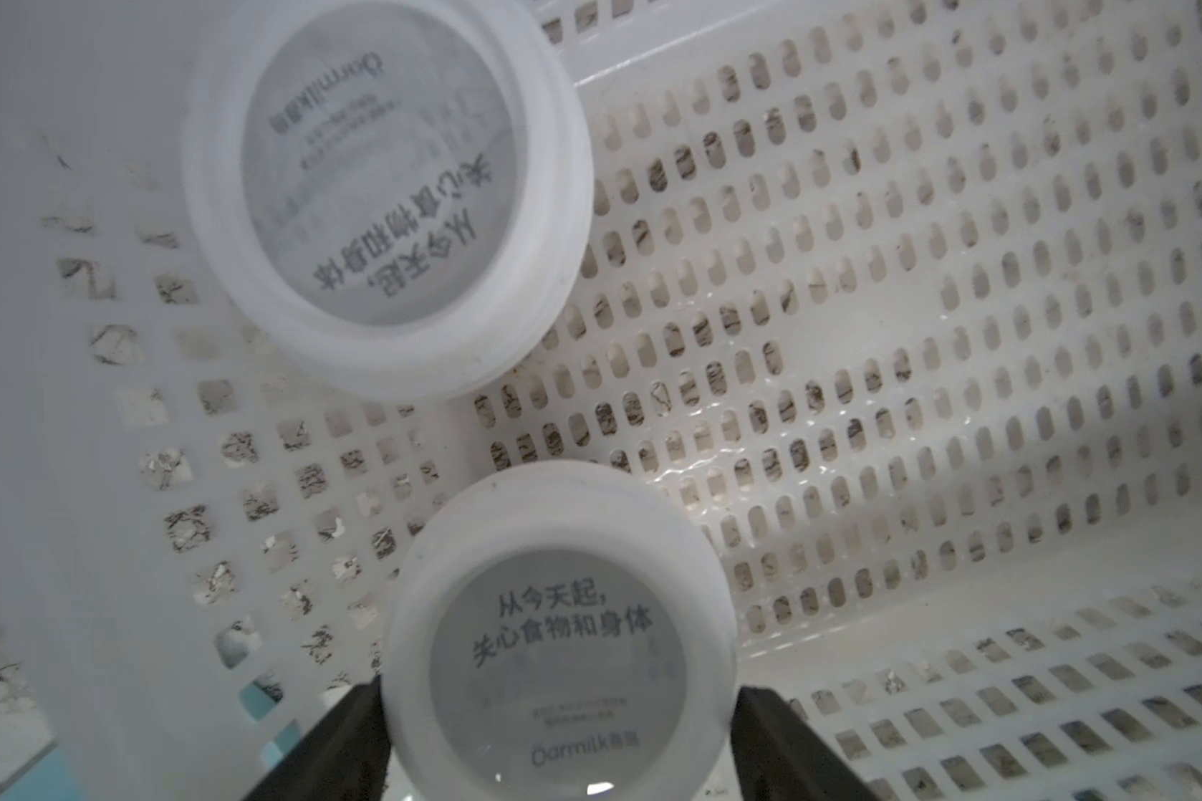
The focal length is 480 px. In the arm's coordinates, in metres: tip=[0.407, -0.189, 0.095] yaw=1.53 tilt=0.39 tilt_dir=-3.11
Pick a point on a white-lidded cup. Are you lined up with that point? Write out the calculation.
White-lidded cup: at (387, 137)
Spot straight below the gripper: (565, 573)
Offset right in the picture ≈ -0.027 m
Offset up in the picture ≈ 0.098 m
Picture right, in the arm's axes = (cos(yaw), sin(yaw)) = (cos(1.53), sin(1.53)) = (0.041, 0.999)
Picture up, in the arm's axes = (-sin(yaw), cos(yaw)) = (-0.999, 0.041)
Move = offset right × picture right + offset up × picture up = -0.027 × (0.041, 0.999) + 0.098 × (-0.999, 0.041) = (-0.099, -0.023) m
New position = tip + move = (0.407, -0.189) + (-0.099, -0.023) = (0.308, -0.212) m
Length of the move = √((-0.099)² + (-0.023)²) = 0.102 m
Lined up (within 0.02 m)? 0.102 ≥ 0.02, so no
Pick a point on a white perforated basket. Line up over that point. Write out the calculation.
White perforated basket: at (893, 334)
Spot straight below the gripper: (565, 573)
Offset right in the picture ≈ 0.105 m
Offset up in the picture ≈ 0.075 m
Picture right, in the arm's axes = (cos(yaw), sin(yaw)) = (cos(1.53), sin(1.53)) = (0.041, 0.999)
Picture up, in the arm's axes = (-sin(yaw), cos(yaw)) = (-0.999, 0.041)
Move = offset right × picture right + offset up × picture up = 0.105 × (0.041, 0.999) + 0.075 × (-0.999, 0.041) = (-0.071, 0.108) m
New position = tip + move = (0.407, -0.189) + (-0.071, 0.108) = (0.336, -0.081) m
Length of the move = √((-0.071)² + 0.108²) = 0.129 m
Lined up to begin with (within 0.02 m)? 0.129 ≥ 0.02, so no
